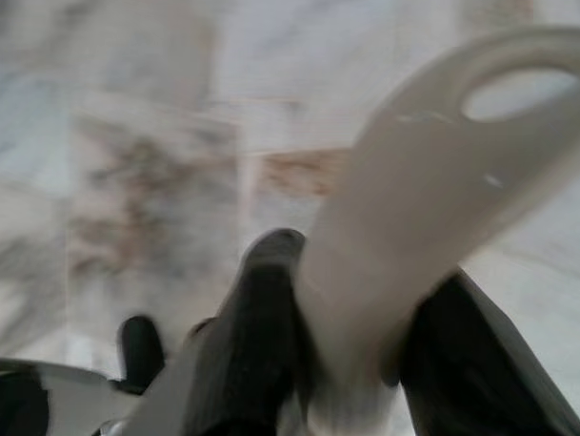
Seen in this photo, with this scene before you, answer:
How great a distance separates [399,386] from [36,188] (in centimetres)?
87.9

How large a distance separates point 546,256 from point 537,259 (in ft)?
0.050

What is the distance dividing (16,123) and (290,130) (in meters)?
0.609

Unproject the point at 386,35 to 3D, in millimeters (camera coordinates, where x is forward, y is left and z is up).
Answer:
(694, -175, 332)

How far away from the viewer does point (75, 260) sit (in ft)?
2.319

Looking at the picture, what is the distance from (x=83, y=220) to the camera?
721 millimetres

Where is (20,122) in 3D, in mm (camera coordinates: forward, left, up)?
(821, 582, 206)

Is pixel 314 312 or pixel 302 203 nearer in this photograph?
pixel 314 312

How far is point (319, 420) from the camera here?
0.068 m

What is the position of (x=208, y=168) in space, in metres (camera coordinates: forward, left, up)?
(0.696, 0.149, 0.090)

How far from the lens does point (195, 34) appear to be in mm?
794

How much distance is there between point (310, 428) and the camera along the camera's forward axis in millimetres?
64

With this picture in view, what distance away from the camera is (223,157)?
0.694 metres

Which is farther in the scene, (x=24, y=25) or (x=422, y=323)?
(x=24, y=25)

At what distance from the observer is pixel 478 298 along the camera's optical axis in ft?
0.212

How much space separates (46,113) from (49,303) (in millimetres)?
408

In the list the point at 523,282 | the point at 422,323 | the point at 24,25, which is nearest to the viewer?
the point at 422,323

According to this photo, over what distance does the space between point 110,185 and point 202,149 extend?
0.194 metres

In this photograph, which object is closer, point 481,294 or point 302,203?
point 481,294

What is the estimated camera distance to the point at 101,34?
2.713 feet

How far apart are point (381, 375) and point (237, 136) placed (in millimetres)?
661

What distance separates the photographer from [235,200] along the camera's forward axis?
68.5cm

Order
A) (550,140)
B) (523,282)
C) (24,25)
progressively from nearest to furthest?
1. (550,140)
2. (523,282)
3. (24,25)
